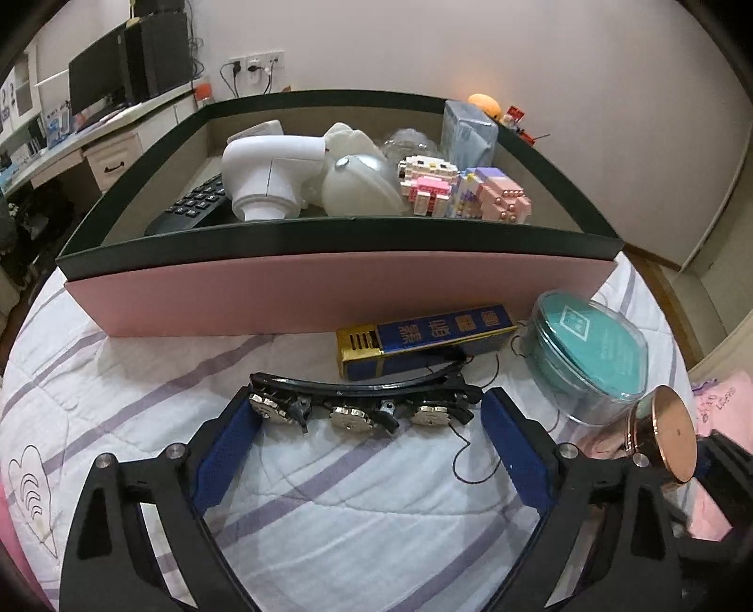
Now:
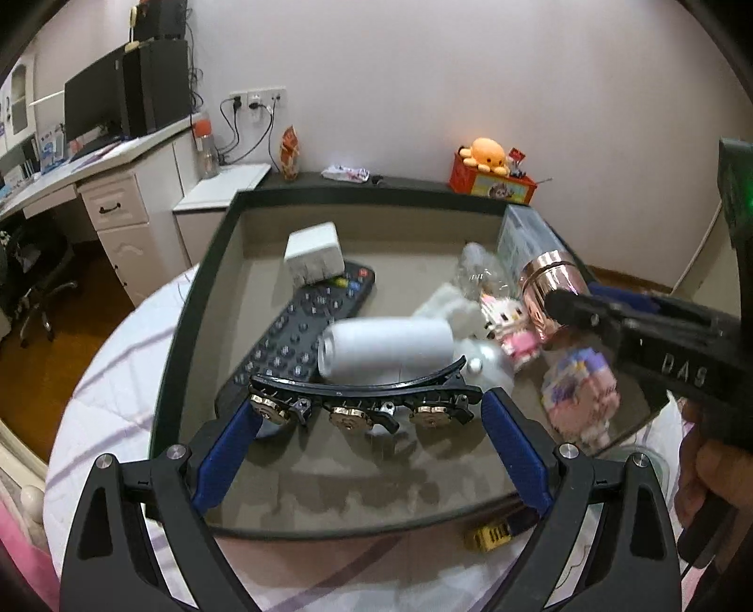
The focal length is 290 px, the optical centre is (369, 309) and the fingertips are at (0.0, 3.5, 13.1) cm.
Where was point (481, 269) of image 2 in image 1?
[411, 144]
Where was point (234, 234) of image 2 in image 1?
[196, 135]
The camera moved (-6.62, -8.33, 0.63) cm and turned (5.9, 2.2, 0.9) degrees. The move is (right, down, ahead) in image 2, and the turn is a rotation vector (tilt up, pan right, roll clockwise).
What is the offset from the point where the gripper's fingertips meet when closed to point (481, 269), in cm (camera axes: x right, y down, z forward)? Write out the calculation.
In image 1: (411, 144)
Lens distortion: too large to triangulate
Depth ≈ 21.5 cm
Right of the camera ≈ 8.8 cm
Down from the camera ≈ -3.2 cm
Offset = (right, down, depth) - fingertips = (8.8, -3.2, 21.5) - (0.0, 3.5, 13.1) = (8.8, -6.7, 8.4) cm
Between the fingers? no
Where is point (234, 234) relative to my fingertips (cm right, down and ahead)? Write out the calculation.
In image 1: (196, 135)
Lens distortion: too large to triangulate
Depth ≈ 20.2 cm
Right of the camera ≈ -10.4 cm
Down from the camera ≈ -5.8 cm
Offset = (right, down, depth) - fingertips = (-10.4, -5.8, 20.2) - (0.0, 3.5, 13.1) = (-10.4, -9.3, 7.1) cm
Between the fingers? no
